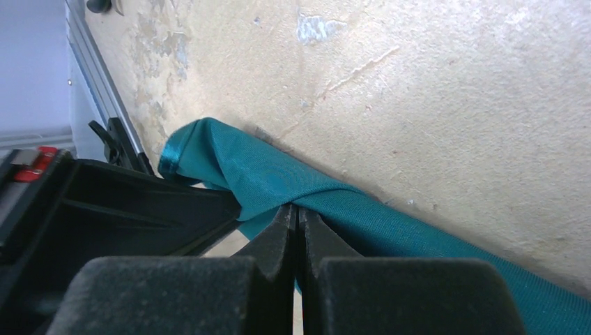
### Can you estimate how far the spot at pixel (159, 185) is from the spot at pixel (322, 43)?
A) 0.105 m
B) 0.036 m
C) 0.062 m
A)

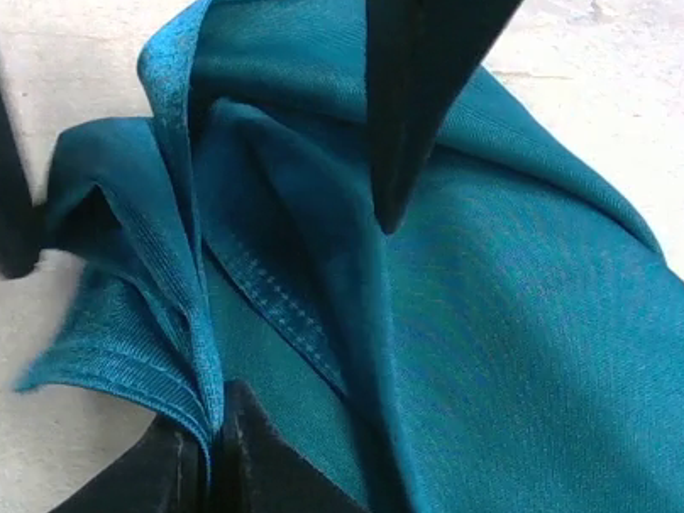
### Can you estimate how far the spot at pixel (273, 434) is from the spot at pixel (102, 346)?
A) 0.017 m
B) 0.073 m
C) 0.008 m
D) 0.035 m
D)

